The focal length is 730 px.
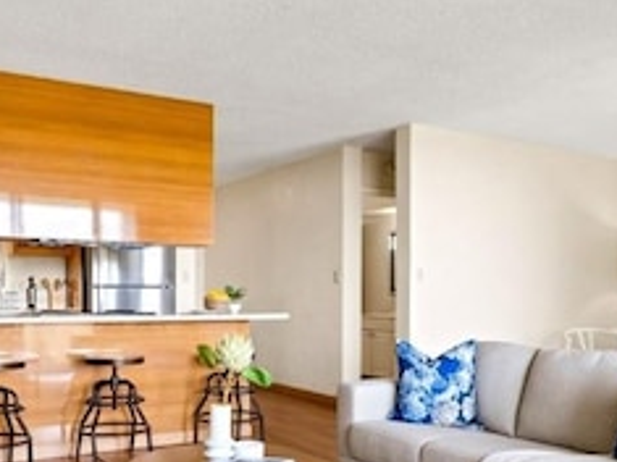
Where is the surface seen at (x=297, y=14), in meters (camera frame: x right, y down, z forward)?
(-0.04, -1.10, 3.92)

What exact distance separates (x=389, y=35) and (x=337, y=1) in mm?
538

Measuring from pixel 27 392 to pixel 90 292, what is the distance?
2.27 metres

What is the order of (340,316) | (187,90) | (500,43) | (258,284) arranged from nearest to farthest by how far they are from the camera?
(500,43) → (187,90) → (340,316) → (258,284)

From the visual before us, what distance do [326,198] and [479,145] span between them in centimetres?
155

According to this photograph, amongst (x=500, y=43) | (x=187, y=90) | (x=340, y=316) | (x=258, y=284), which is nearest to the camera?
(x=500, y=43)

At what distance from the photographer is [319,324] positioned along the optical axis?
23.4 ft

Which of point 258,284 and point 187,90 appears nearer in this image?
point 187,90

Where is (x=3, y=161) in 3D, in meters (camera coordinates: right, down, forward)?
(-1.99, -0.43, 5.04)

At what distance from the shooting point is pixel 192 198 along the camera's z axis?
5.67m

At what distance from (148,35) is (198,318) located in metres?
2.06

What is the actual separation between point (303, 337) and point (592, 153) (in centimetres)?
346

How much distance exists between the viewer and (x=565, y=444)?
118 inches

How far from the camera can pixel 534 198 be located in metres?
6.93

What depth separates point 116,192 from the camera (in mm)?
5399

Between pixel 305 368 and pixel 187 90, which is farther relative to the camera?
pixel 305 368

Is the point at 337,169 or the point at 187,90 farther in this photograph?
the point at 337,169

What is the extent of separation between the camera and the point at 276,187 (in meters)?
8.17

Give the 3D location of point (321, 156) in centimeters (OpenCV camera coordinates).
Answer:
(15, -71, 737)

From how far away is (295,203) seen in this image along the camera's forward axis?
7.79 meters

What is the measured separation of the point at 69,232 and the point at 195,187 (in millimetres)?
975

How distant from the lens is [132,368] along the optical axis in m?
5.20

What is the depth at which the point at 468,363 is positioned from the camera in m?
3.55
